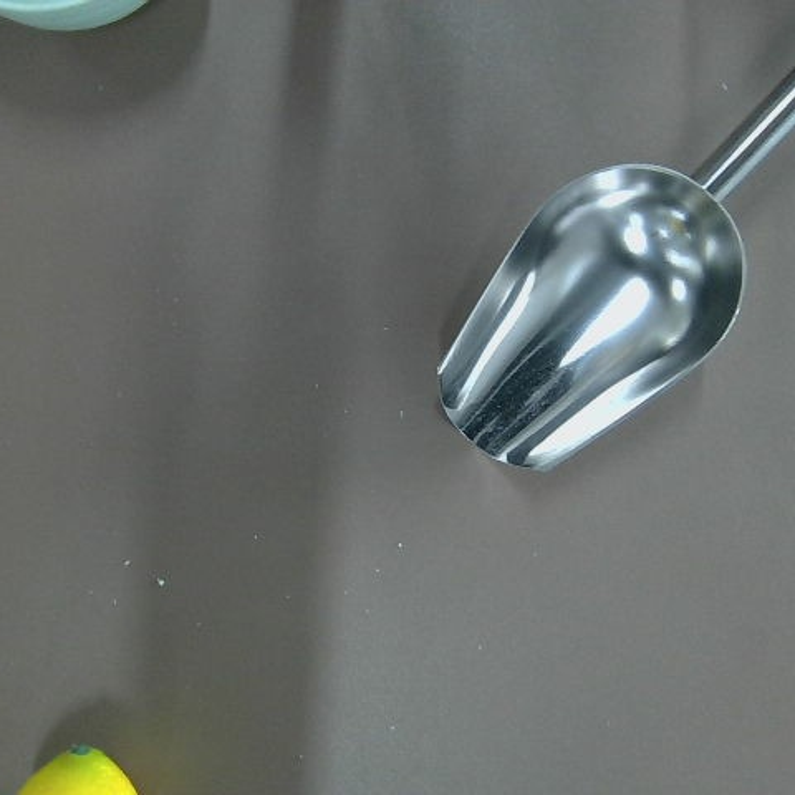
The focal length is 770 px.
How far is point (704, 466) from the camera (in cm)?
36.7
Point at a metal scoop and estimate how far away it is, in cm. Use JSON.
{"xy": [597, 313], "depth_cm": 34.9}
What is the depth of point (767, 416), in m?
0.367
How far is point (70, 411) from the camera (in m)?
0.382
